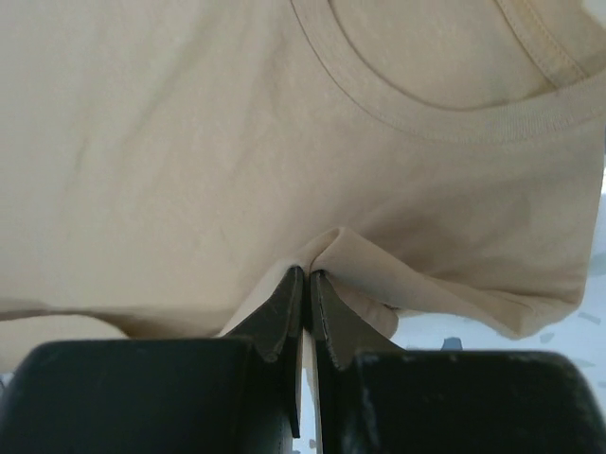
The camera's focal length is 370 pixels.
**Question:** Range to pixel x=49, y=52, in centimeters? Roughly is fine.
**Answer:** about 26 centimeters

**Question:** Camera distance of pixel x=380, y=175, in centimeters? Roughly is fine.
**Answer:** about 21 centimeters

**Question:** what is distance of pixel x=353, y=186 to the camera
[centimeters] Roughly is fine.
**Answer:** about 21 centimeters

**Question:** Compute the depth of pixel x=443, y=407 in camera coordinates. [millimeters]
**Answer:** about 30 millimeters

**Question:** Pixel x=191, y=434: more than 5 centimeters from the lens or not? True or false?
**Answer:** false

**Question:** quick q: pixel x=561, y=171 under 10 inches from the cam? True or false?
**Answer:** true

